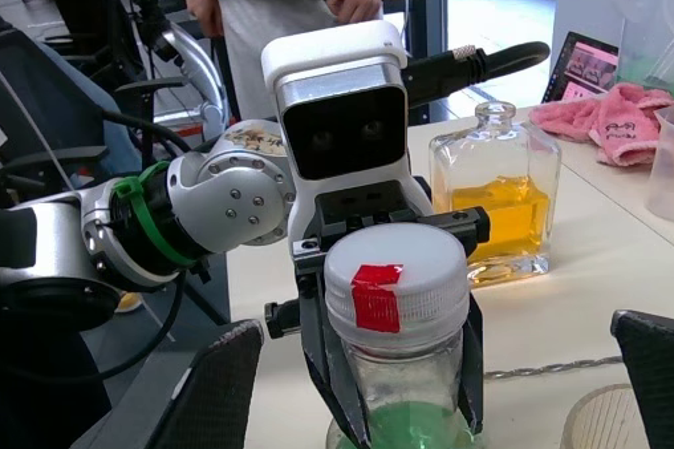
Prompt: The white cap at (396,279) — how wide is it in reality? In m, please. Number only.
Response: 0.034

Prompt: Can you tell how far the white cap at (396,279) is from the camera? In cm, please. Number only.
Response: 11.7

